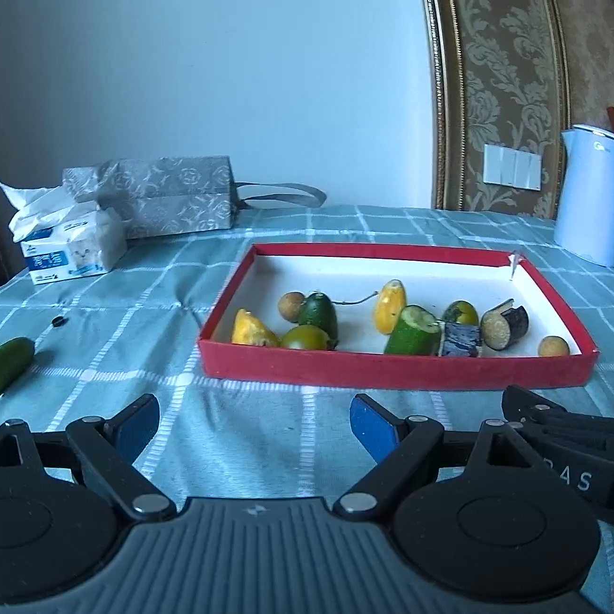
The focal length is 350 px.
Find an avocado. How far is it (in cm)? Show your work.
Location: (318, 310)
Edges: (303, 303), (337, 326)
Size in pixels = sqrt((337 - 303)**2 + (326 - 303)**2) = 41 px
Real size ~ 3.1 cm
Depth = focal length * real size / size in pixels = 350 * 3.1 / 41 = 26.5 cm
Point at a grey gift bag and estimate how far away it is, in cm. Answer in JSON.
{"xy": [166, 195], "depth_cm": 52.3}
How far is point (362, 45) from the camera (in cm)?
57.8
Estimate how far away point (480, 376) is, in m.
0.201
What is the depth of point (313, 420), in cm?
21.3
